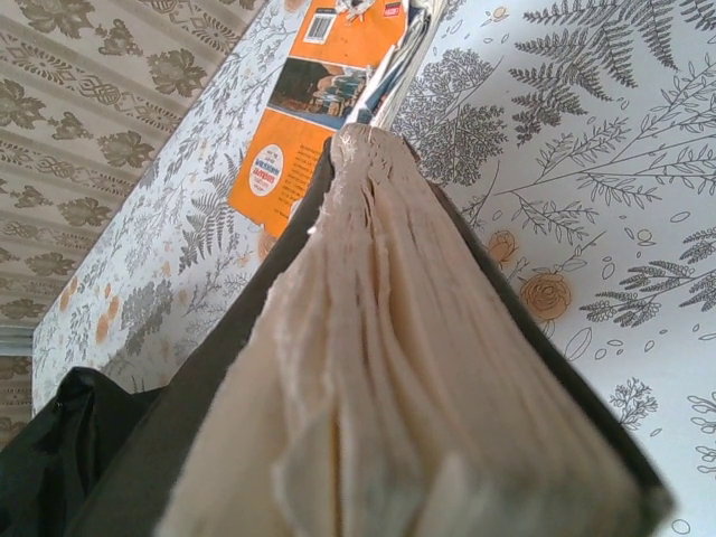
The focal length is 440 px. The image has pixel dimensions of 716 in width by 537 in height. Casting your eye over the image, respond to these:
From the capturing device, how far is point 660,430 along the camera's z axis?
196 mm

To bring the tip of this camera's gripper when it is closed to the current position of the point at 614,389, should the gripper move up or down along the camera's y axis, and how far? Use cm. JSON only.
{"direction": "down", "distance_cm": 2.3}

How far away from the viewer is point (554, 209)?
9.59 inches

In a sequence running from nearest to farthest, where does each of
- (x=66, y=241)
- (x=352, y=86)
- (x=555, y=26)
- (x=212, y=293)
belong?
(x=555, y=26)
(x=352, y=86)
(x=212, y=293)
(x=66, y=241)

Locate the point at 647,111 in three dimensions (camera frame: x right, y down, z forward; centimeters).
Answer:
(14.7, -8.1, 22.3)

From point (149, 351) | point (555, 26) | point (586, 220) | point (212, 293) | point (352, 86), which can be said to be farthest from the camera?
point (149, 351)

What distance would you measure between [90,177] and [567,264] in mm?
652

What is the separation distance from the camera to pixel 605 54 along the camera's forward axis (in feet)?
0.790

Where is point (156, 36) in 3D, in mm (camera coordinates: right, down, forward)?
(-241, -273, 508)

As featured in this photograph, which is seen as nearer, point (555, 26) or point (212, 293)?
point (555, 26)

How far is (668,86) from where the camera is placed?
0.218 metres

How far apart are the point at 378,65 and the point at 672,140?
0.671 feet

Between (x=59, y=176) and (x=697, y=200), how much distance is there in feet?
2.352

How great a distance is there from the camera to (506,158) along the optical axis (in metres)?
0.268

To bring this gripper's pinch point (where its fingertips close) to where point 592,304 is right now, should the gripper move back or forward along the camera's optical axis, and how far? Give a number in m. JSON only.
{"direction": "forward", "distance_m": 0.129}

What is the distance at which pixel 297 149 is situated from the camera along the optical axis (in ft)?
1.257

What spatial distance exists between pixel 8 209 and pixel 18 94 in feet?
0.648

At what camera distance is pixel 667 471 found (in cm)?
19.2

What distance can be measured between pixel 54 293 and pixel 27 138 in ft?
1.149

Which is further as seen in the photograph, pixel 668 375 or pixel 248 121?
pixel 248 121

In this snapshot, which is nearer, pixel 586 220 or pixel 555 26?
pixel 586 220

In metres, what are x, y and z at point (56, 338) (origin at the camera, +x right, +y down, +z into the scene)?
(-0.505, 0.116, 0.716)

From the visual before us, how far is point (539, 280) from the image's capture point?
241 mm

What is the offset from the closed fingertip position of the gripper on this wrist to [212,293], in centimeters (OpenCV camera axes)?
(-15.4, -1.0, 35.2)

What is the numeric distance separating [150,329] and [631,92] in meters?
0.514

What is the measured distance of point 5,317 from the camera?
0.798 meters

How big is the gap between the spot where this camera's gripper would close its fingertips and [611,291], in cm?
17.8
